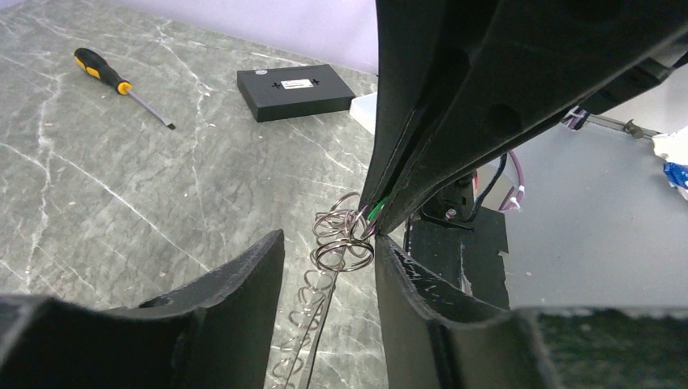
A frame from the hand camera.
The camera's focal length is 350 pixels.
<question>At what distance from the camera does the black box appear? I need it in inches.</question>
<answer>Close to 20.4 inches.</answer>
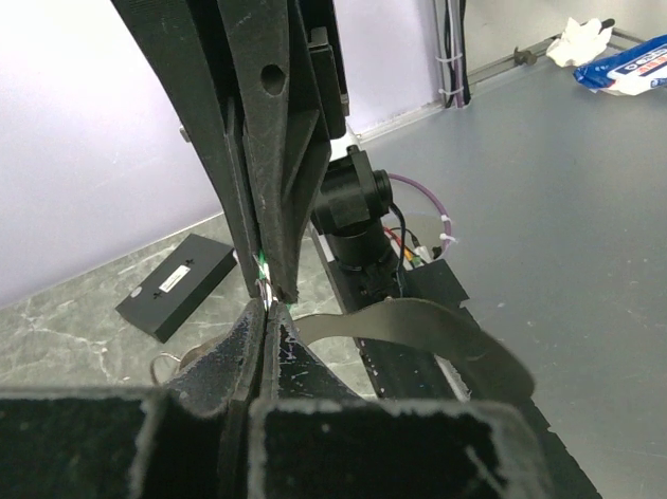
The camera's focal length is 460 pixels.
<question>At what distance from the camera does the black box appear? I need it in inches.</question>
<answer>Close to 23.9 inches.</answer>
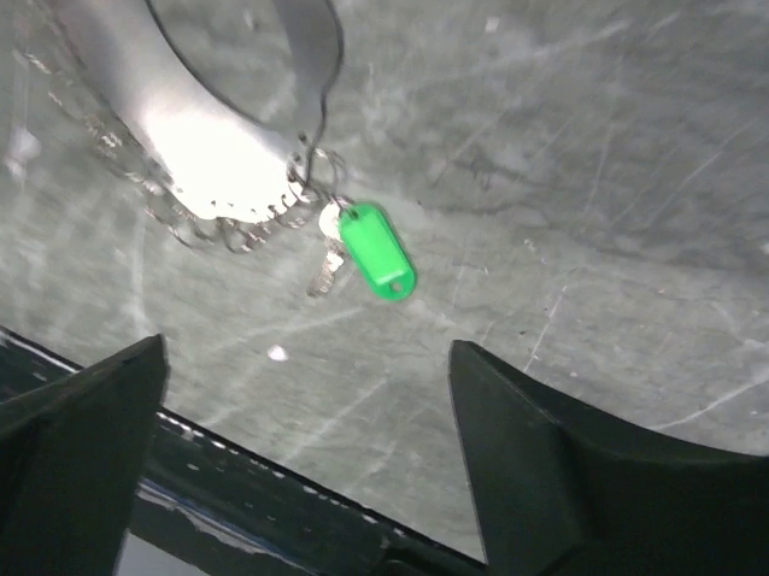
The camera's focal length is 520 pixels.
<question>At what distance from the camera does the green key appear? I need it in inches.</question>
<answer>Close to 9.3 inches.</answer>
